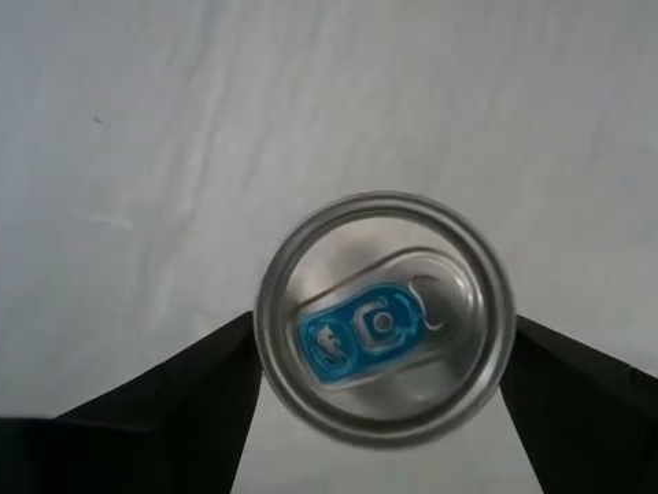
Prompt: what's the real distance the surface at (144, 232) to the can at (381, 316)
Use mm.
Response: 174 mm

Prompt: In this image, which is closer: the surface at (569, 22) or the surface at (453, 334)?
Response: The surface at (453, 334)

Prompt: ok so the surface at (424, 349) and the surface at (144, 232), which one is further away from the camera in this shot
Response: The surface at (144, 232)

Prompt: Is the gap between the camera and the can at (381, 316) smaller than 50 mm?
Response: No

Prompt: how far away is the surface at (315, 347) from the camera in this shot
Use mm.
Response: 89 mm

